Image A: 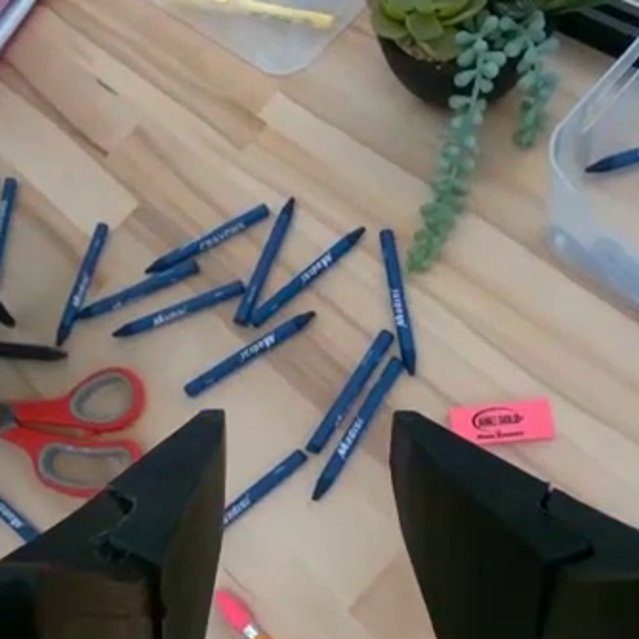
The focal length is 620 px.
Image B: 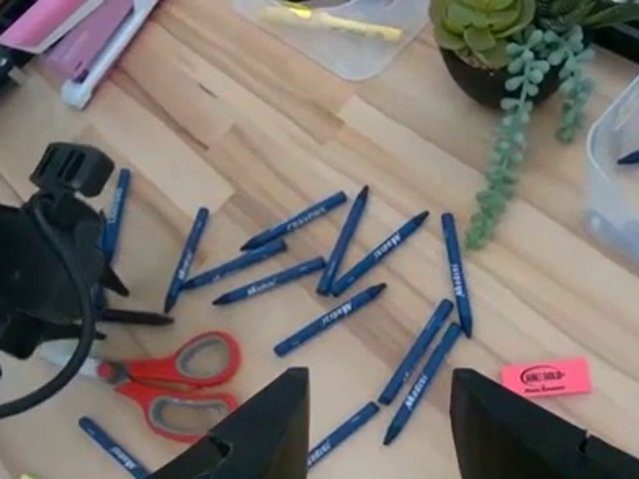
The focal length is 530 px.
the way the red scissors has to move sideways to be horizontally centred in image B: right.
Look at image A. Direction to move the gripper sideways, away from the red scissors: right.
